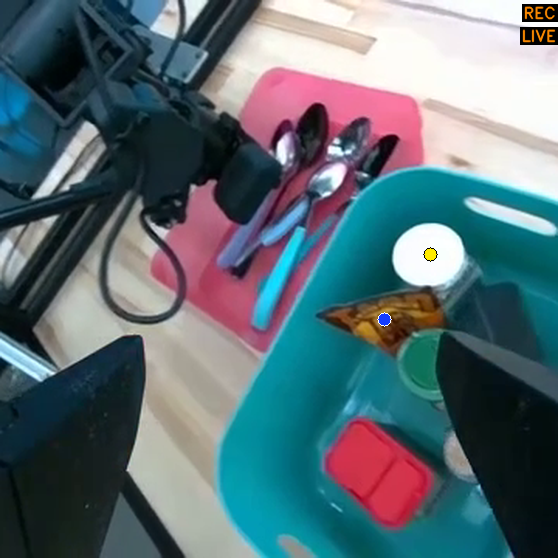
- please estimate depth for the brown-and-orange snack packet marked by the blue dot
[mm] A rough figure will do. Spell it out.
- Three hundred sixty-four millimetres
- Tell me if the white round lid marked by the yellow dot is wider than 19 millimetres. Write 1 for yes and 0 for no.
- 1
